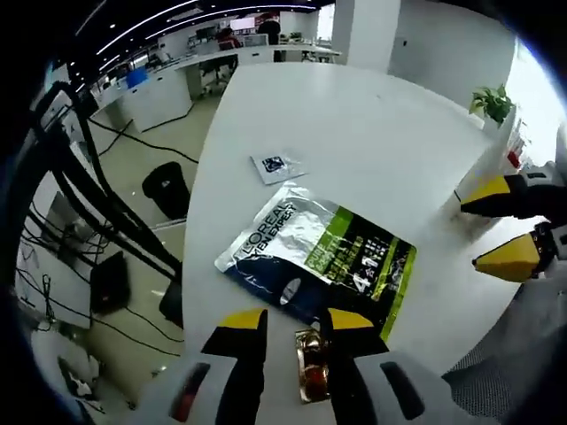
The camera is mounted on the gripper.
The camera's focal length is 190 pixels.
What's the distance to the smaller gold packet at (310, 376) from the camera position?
10.5 cm
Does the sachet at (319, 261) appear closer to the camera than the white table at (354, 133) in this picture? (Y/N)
Y
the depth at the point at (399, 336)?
12.1 cm
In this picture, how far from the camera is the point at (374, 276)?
14.8 cm
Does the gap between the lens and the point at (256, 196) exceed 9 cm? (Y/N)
Y
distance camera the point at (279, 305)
13.5 cm
